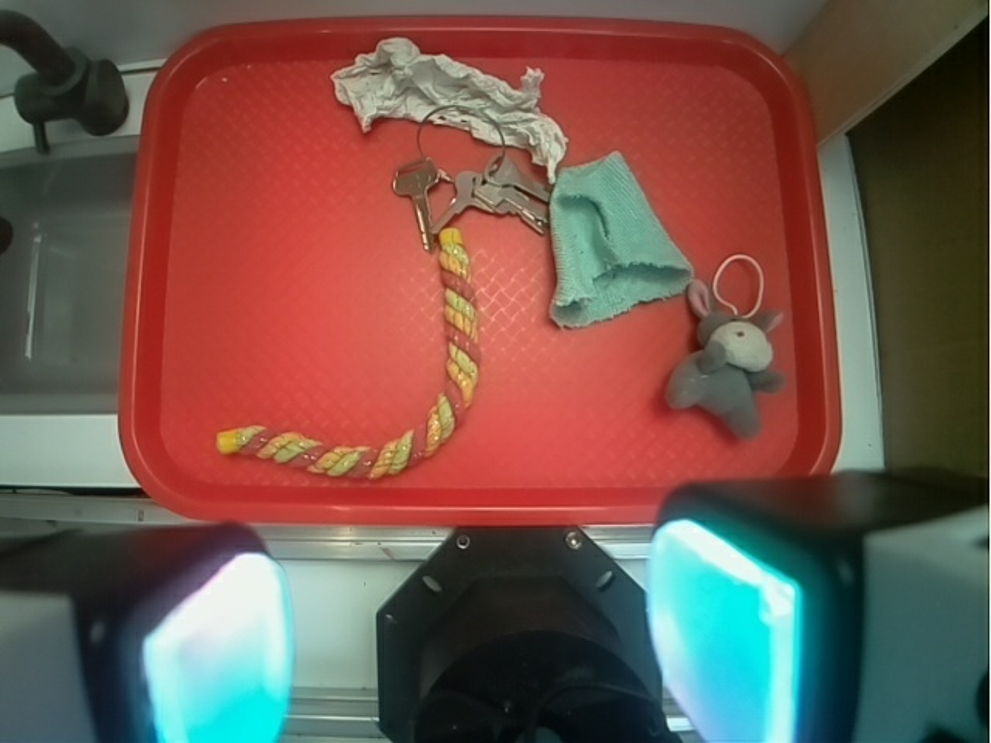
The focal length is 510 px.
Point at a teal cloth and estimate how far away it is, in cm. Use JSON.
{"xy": [612, 249], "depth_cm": 27.1}
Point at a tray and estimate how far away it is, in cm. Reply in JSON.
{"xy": [264, 232], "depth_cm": 29.2}
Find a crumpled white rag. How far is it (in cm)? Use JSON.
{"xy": [442, 85], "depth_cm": 28.6}
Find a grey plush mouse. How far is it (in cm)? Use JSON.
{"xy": [725, 364], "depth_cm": 25.4}
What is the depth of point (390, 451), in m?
0.27
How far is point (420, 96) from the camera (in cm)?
29.2
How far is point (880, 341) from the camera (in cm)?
29.9
